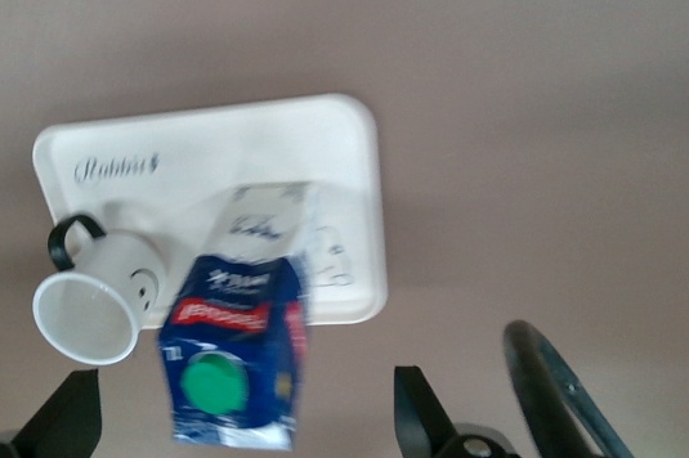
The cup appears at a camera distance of 0.479 m.
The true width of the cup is 0.084 m.
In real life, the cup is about 0.121 m long.
